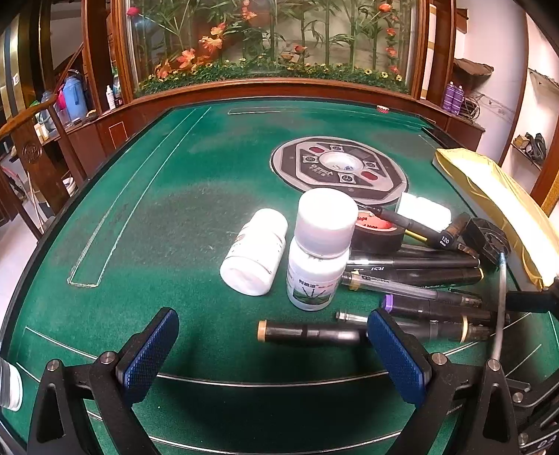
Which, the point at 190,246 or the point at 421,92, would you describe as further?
the point at 421,92

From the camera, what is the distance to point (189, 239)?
193 mm

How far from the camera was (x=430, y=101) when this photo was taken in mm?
1184

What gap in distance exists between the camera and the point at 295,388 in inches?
4.25

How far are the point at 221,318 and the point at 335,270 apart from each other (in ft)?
0.271

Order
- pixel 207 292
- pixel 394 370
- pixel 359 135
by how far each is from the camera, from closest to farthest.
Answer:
pixel 394 370 < pixel 207 292 < pixel 359 135

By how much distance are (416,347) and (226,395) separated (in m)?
0.105

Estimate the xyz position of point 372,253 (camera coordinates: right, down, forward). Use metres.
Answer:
(0.072, 0.020, 0.165)

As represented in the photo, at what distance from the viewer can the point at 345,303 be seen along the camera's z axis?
5.93 inches

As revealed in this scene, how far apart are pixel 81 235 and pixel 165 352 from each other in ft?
0.718

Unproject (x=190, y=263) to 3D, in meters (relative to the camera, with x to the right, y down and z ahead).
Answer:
(-0.072, 0.029, 0.173)

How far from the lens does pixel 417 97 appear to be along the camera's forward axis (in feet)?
3.639

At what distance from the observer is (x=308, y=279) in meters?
0.121

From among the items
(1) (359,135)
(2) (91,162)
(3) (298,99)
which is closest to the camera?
(1) (359,135)

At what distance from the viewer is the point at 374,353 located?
0.123m

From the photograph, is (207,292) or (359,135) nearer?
(207,292)

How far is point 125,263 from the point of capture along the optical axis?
170 mm

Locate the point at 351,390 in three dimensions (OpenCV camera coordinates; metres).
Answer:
(0.044, 0.096, 0.105)

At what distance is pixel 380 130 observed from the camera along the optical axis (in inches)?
17.03

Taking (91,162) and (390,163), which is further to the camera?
(91,162)

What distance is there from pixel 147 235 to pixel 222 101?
53.5cm

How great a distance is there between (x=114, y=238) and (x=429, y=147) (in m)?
0.574

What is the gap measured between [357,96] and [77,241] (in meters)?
1.405
